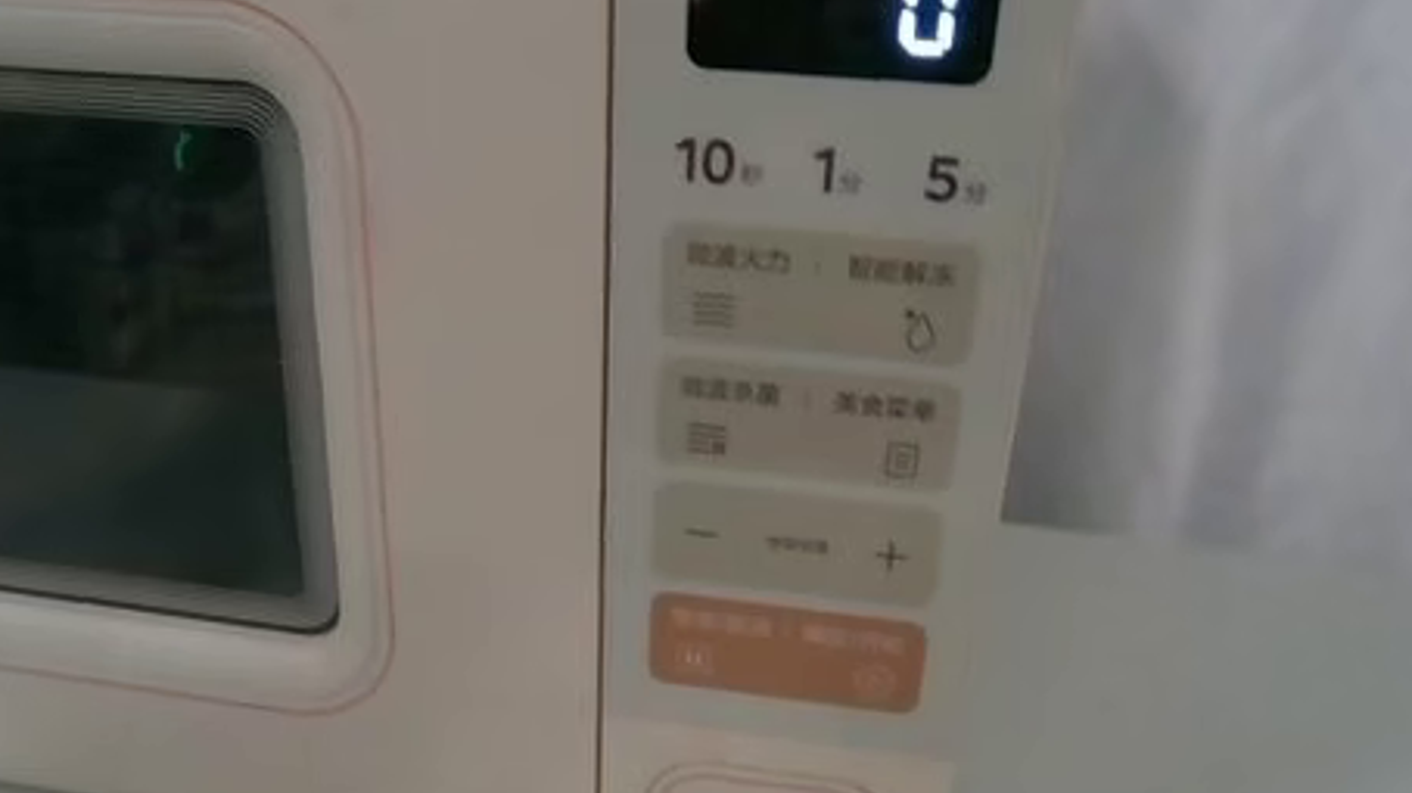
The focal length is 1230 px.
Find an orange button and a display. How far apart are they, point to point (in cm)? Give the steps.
Orange button: at (713, 645), depth: about 26.6 cm
Display: at (816, 1), depth: about 20.8 cm
Difference across the image: about 11.8 cm
Depth difference = 26.6 - 20.8 = 5.8 cm
Straight-line distance = sqrt(difference across the image^2 + depth difference^2) = sqrt(11.8^2 + 5.8^2) = 13.1 cm
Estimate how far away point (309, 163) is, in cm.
24.0
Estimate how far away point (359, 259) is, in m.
0.246
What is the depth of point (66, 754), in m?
0.317
